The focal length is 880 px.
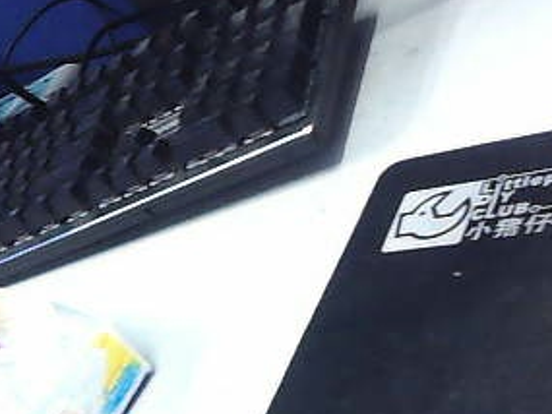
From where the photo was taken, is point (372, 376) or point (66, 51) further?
point (66, 51)

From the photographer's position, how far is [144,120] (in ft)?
1.619

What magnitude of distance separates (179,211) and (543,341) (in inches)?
8.90

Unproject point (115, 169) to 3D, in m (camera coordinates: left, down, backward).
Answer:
(0.084, -0.020, -0.456)

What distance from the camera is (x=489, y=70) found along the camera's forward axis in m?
0.405

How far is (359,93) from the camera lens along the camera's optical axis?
1.493 feet

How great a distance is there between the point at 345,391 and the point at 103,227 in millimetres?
209

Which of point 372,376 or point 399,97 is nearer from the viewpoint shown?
point 372,376

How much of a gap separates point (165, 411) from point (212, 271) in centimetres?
8.1

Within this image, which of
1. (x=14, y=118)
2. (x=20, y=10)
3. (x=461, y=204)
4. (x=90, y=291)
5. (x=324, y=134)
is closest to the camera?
(x=461, y=204)

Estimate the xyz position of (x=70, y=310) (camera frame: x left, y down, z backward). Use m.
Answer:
(0.087, 0.044, -0.364)

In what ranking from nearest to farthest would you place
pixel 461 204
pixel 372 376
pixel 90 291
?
pixel 372 376 → pixel 461 204 → pixel 90 291

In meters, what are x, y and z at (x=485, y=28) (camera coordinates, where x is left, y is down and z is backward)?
(-0.096, -0.083, -0.434)

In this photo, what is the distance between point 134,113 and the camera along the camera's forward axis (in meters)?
0.494

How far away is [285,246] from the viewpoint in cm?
39.1

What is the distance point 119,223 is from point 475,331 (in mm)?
230

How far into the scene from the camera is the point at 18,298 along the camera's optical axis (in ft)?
1.202

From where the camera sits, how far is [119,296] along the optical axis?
0.444 meters

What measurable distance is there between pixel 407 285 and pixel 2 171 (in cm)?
32.2

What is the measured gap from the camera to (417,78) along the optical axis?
17.15 inches

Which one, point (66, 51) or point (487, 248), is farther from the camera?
point (66, 51)

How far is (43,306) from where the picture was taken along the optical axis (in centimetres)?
36.3

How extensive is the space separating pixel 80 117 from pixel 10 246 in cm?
8.9
